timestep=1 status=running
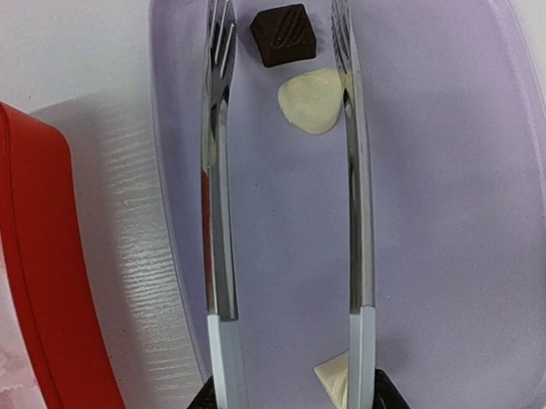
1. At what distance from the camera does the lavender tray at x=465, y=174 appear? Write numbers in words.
Seven inches.
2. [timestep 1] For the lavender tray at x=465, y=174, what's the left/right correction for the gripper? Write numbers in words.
Right four inches.
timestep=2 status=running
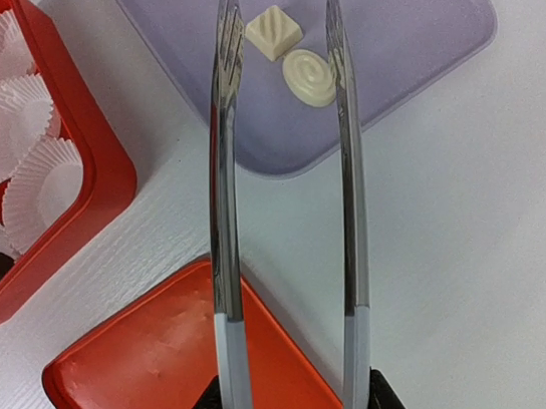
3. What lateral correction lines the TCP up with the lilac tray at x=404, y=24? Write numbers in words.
Right three inches.
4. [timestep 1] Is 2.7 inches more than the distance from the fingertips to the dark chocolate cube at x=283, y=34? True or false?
False.
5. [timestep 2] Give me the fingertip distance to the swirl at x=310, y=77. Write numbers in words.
Six inches.
